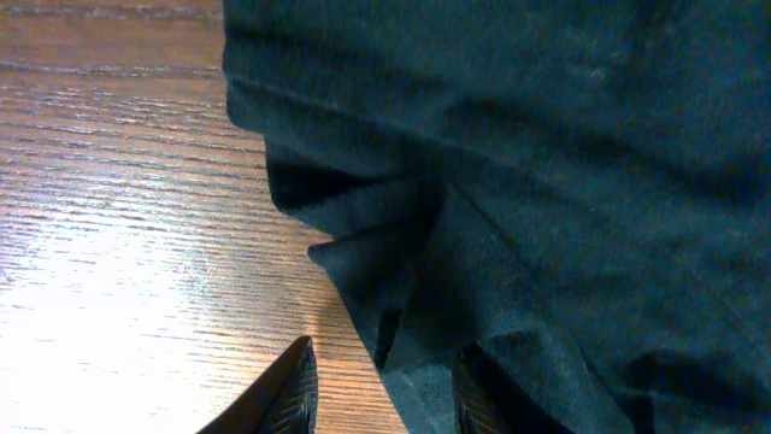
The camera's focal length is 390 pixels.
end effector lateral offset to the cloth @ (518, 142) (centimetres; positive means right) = 3
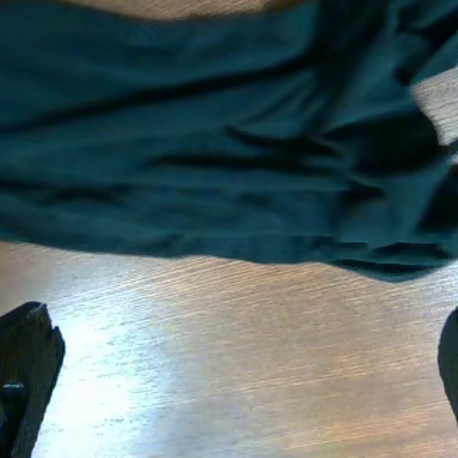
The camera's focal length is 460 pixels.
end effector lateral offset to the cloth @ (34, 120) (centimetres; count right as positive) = -13
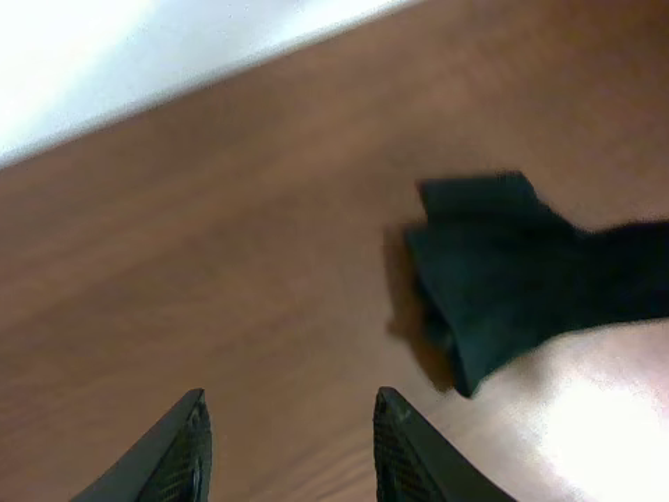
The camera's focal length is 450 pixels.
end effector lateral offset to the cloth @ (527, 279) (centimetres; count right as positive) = 24
